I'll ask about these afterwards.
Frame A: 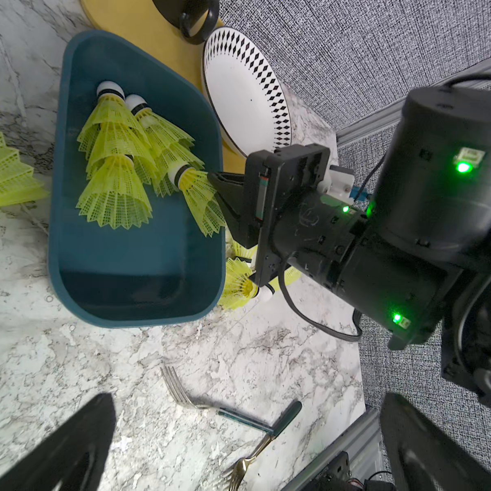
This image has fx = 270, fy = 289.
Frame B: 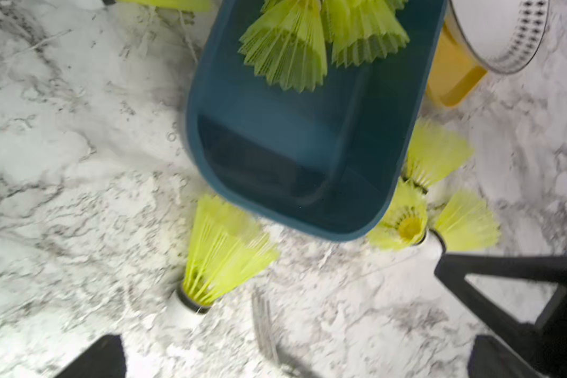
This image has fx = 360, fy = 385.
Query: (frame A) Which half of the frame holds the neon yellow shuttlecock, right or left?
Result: left
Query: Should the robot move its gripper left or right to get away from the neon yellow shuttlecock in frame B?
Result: left
